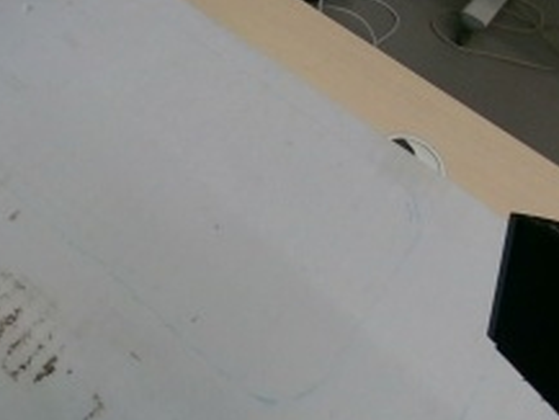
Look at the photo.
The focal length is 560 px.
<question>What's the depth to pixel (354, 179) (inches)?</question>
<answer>15.2 in</answer>
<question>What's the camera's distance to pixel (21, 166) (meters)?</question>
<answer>0.329 m</answer>
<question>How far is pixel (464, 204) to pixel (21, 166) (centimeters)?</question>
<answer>28.9 cm</answer>
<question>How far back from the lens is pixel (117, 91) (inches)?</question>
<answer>14.7 in</answer>
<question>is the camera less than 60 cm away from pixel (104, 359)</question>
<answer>yes</answer>
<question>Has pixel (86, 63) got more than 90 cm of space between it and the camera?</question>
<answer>no</answer>
